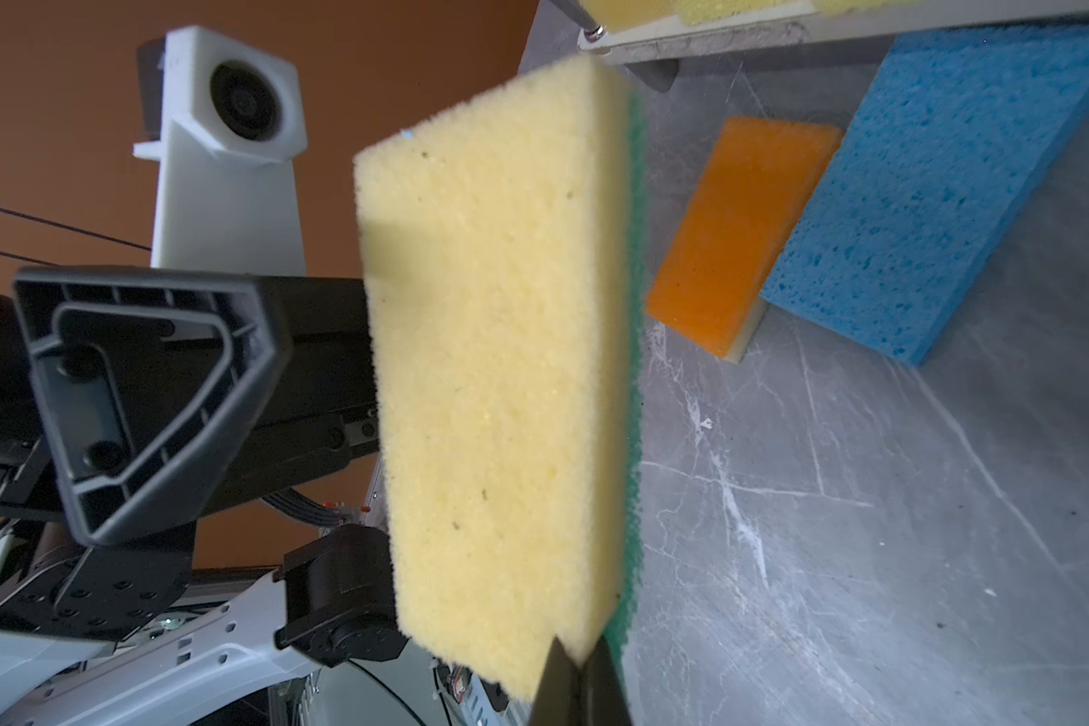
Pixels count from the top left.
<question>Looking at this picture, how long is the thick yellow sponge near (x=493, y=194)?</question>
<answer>Approximately 11.0 cm</answer>
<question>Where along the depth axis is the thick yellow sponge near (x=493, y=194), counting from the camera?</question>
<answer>Approximately 8.4 cm</answer>
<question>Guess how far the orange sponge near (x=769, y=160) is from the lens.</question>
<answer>Approximately 23.9 cm</answer>
